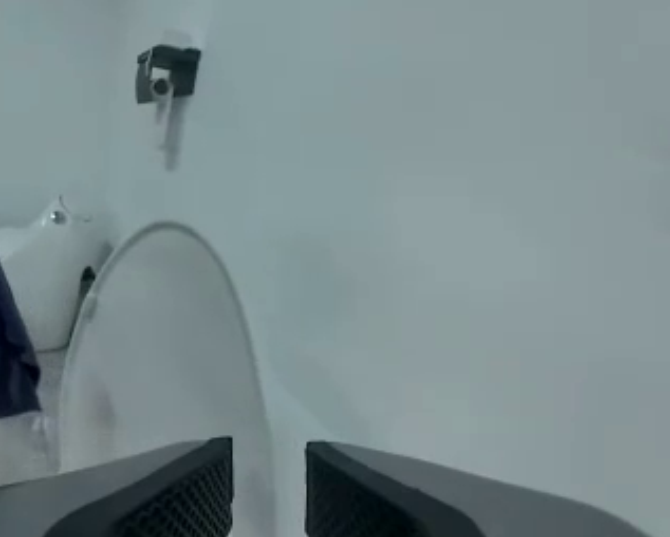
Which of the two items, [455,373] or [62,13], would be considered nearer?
[455,373]

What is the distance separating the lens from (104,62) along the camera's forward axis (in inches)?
44.65

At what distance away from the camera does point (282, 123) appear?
492 millimetres

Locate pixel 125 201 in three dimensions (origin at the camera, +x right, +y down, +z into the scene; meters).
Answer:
(-0.771, -0.262, 1.020)

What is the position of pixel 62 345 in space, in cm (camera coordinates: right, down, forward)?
(-112.0, 32.0, 100.3)

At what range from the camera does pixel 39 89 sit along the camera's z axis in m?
0.98

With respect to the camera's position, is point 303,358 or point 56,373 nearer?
point 303,358

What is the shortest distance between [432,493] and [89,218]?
1366mm

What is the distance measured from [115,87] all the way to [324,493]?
160.0cm

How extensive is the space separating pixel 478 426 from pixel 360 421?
0.17 metres

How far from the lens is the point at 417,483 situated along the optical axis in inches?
3.01

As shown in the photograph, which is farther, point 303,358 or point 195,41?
point 195,41

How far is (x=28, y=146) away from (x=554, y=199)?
187.4cm

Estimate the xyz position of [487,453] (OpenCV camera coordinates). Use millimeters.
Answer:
(179, 203, 324)

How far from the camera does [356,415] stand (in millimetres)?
438

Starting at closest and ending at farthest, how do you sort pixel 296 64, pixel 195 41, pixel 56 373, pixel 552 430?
pixel 552 430 < pixel 296 64 < pixel 195 41 < pixel 56 373

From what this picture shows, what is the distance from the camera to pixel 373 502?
0.239 ft

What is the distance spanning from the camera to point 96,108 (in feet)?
3.92

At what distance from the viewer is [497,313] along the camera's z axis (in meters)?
0.32

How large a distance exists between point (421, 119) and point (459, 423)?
350 millimetres

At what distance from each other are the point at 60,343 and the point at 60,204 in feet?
1.92

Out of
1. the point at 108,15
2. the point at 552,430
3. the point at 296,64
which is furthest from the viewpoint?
the point at 108,15

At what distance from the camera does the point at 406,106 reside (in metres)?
0.36
